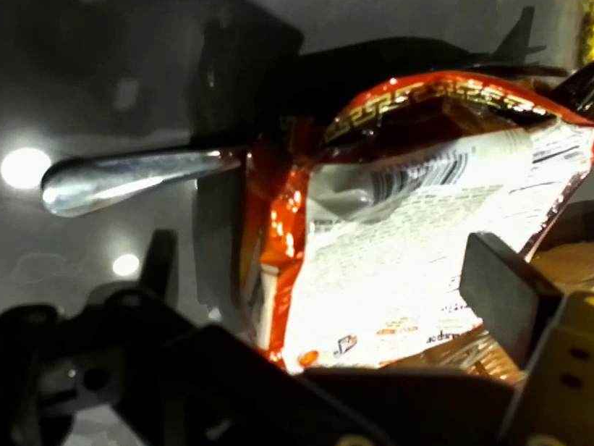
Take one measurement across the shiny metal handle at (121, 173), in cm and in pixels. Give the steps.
Physical size ≈ 6.0 cm
Edge pixels: (40, 196), (216, 148)
Size in the image = √((216 - 40)² + (196 - 148)²) = 182 px
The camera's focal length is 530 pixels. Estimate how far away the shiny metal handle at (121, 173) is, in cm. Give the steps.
Depth = focal length × physical size / size in the image = 530 × 6.0 / 182 = 17.5 cm
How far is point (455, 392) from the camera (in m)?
0.091
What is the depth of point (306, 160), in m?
0.154
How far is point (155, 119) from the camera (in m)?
0.170
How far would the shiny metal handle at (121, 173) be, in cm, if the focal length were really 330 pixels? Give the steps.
Depth = focal length × physical size / size in the image = 330 × 6.0 / 182 = 10.9 cm
